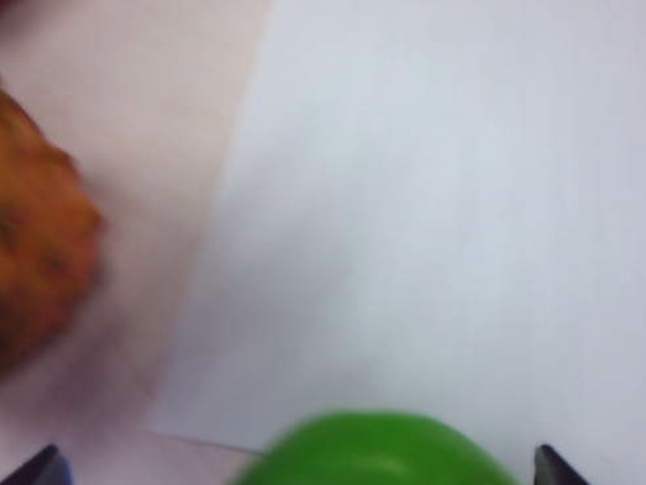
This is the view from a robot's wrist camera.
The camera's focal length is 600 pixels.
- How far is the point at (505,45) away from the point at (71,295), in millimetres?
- Around 193mm
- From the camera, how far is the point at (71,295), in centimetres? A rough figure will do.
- Around 20cm
